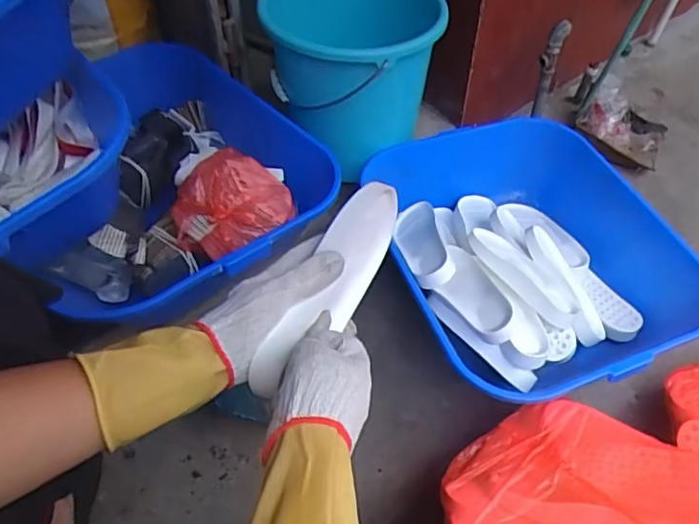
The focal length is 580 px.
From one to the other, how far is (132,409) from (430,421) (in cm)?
60.0

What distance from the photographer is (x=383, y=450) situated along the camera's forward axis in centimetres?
93.5

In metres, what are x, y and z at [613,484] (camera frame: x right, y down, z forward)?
(0.358, 0.302, 0.758)

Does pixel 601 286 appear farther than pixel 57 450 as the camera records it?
Yes

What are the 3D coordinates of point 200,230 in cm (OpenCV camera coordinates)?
(-24.2, -5.1, 96.5)

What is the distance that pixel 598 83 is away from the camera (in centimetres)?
145.5

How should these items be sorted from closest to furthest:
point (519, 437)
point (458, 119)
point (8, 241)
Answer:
1. point (8, 241)
2. point (519, 437)
3. point (458, 119)

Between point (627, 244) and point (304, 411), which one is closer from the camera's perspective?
point (304, 411)

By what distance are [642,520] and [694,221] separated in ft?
2.72

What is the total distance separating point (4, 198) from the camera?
2.573 ft

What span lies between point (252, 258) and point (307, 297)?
412 millimetres

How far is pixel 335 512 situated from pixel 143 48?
4.062 ft

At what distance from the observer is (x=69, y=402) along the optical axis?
0.44 metres

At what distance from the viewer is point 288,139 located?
1.11 metres

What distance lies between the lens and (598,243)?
1248 mm

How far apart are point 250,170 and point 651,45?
1537 millimetres

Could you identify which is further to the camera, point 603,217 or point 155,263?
point 603,217

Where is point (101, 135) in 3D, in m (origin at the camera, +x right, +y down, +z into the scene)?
(-0.372, -0.190, 0.901)

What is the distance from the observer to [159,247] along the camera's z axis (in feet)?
3.23

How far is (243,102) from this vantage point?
3.746 ft

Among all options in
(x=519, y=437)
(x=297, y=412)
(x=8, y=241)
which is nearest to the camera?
(x=297, y=412)

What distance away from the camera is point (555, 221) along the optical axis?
51.57 inches

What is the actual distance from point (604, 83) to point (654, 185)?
302 mm
